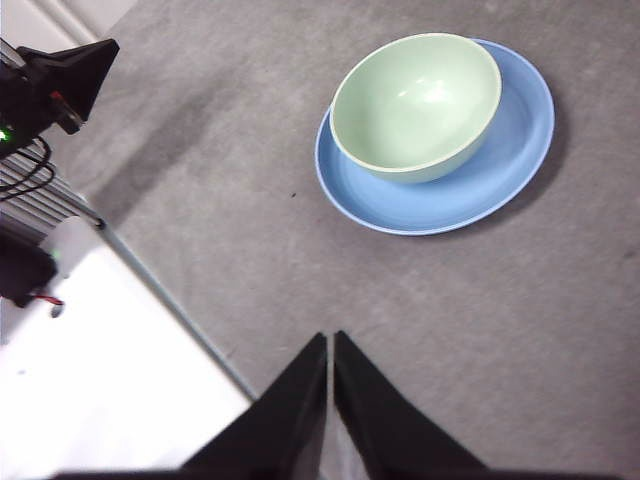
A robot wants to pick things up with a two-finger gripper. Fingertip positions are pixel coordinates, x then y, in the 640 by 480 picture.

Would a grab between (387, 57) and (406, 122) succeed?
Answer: Yes

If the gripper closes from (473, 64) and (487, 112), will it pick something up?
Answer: No

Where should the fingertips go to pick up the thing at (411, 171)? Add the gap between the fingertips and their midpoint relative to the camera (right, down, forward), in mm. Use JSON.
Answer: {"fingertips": [[351, 187], [388, 145]], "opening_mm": 50, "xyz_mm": [37, -63, 394]}

